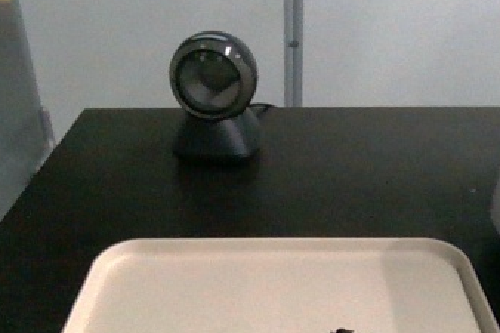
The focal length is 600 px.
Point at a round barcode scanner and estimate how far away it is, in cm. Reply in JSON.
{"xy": [212, 71], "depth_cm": 60.4}
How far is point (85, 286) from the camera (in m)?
0.45
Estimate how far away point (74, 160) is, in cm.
64.9
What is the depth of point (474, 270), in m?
0.48
